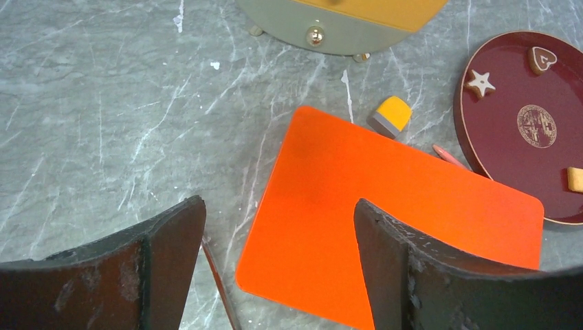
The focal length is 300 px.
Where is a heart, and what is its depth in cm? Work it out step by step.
Pixel: (542, 59)
Opposite edges: (533, 46), (548, 69)
Size in the image = √((548 − 533)² + (69 − 46)²) = 27 px
Real size ≈ 4.3 cm
Depth = focal length × real size / size in the image = 300 × 4.3 / 27 = 47.8 cm
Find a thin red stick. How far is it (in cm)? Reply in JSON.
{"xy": [218, 282], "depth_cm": 33.1}
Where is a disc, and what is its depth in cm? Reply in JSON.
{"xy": [537, 126], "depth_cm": 45.5}
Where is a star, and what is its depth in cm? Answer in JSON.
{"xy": [479, 82], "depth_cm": 44.0}
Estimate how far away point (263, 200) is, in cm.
29.1
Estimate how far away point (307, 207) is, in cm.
29.7
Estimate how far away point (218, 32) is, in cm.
40.0
